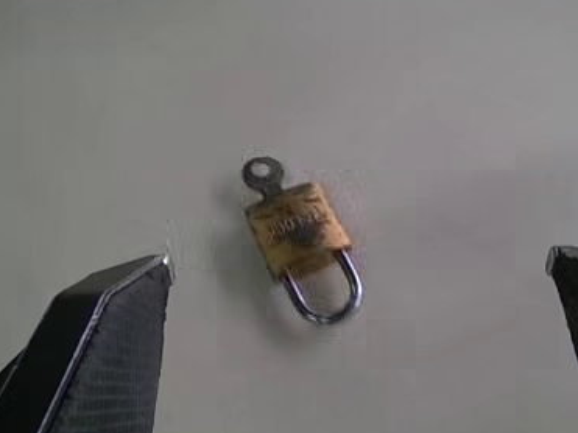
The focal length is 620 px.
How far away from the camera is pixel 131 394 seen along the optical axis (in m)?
0.08

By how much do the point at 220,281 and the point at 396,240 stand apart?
4.9cm

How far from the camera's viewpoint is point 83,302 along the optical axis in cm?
7.6

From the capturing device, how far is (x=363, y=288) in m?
0.16

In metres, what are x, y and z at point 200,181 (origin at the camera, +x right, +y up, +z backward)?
(-0.026, 0.010, -0.182)

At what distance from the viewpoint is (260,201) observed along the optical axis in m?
0.18

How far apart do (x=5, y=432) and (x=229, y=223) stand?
0.12 m

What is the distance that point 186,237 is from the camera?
0.568 feet

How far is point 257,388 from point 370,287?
0.131 ft

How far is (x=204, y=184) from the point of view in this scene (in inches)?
7.14

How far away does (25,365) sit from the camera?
0.07 metres

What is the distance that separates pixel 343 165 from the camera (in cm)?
18.1

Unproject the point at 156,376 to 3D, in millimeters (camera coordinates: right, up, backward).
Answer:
(-20, -24, -92)

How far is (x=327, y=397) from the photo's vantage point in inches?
5.69

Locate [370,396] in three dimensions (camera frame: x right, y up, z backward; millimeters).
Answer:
(19, -43, -143)
